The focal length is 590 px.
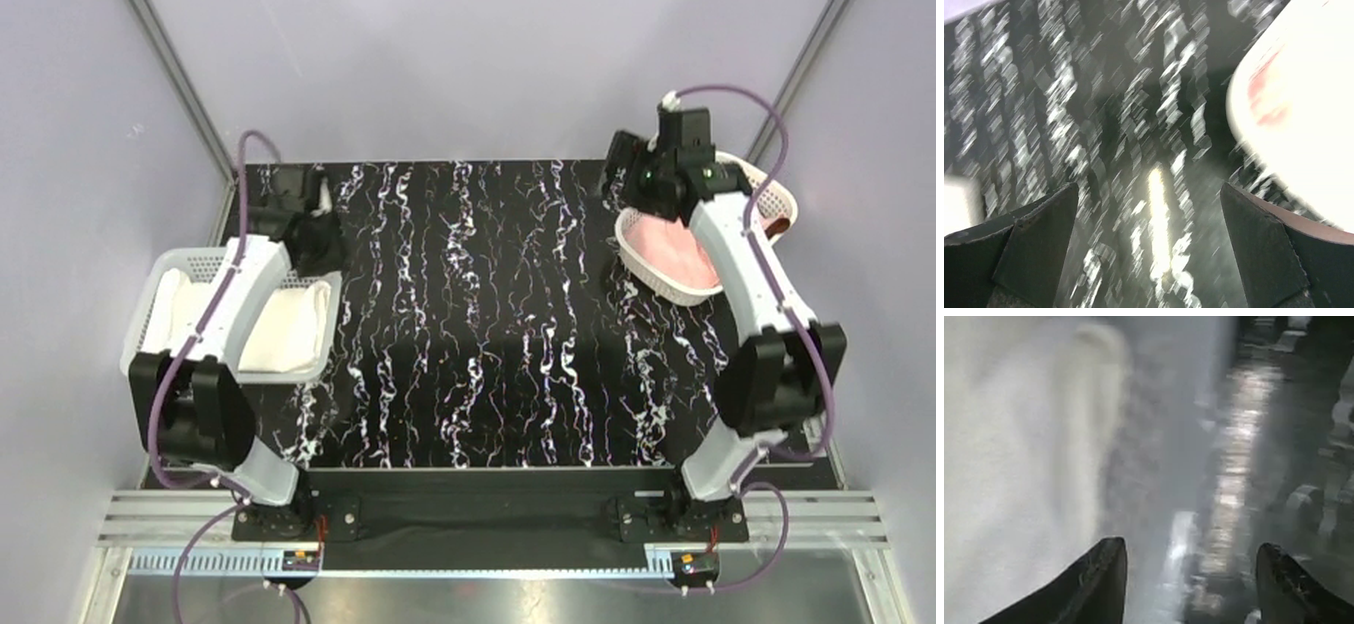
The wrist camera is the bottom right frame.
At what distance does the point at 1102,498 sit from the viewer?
0.260 meters

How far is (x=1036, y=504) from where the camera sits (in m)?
0.263

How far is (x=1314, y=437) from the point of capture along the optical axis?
0.293m

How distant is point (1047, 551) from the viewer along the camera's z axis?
0.893 feet

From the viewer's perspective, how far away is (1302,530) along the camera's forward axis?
0.308 meters

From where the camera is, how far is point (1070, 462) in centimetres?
25.2

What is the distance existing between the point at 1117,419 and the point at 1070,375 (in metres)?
0.025

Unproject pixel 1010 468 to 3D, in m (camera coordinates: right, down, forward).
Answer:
(-0.059, -0.001, 0.257)

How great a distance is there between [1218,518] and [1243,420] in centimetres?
5.3

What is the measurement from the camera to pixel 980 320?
0.790 ft

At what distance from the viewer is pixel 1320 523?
30.7 cm

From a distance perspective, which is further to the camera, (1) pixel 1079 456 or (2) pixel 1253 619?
(2) pixel 1253 619

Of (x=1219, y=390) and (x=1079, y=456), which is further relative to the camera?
(x=1219, y=390)

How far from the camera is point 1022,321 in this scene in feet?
0.776

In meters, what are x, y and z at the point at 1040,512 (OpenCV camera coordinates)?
(-0.047, 0.019, 0.264)

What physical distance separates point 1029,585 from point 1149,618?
0.248 feet

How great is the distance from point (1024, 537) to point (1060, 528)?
0.060 feet

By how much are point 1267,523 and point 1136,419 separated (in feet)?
0.323

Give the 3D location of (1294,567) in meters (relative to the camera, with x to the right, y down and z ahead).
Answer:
(0.030, 0.020, 0.120)

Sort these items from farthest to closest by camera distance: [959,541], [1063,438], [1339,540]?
[1339,540], [959,541], [1063,438]

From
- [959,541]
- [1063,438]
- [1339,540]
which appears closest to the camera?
[1063,438]

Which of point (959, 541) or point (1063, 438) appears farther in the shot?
point (959, 541)

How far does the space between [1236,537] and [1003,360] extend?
14.8cm
